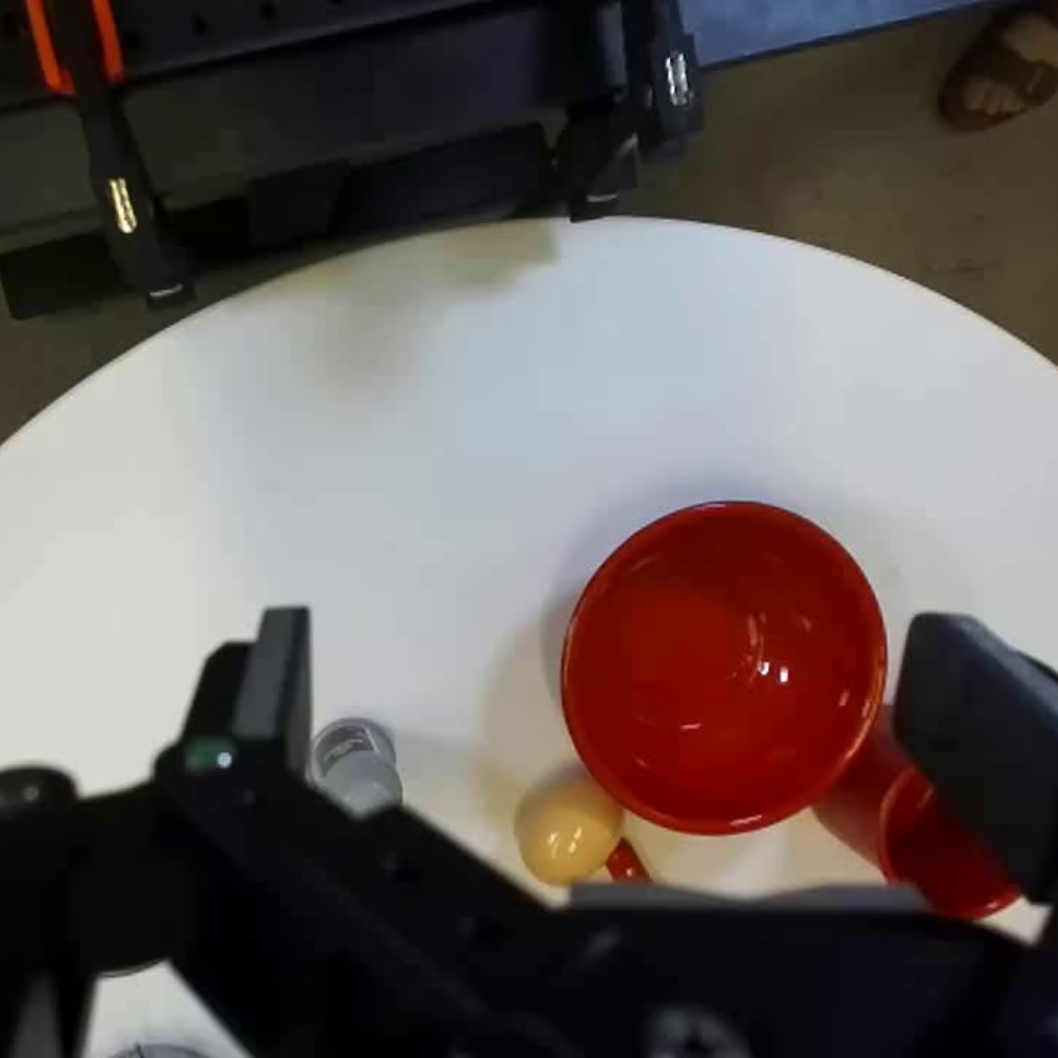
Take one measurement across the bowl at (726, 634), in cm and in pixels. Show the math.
Actual size ~ 16.3 cm
Edge pixels: (722, 503), (722, 833)
Size in pixels = 833 - 503 = 330 px
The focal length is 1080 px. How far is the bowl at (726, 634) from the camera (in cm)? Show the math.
Depth = focal length * actual size / size in pixels = 1080 * 16.3 / 330 = 53.3 cm
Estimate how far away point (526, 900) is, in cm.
8.9
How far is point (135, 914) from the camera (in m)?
0.11
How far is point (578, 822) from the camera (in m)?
0.54
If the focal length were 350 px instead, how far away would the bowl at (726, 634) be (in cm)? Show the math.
Depth = focal length * actual size / size in pixels = 350 * 16.3 / 330 = 17.3 cm
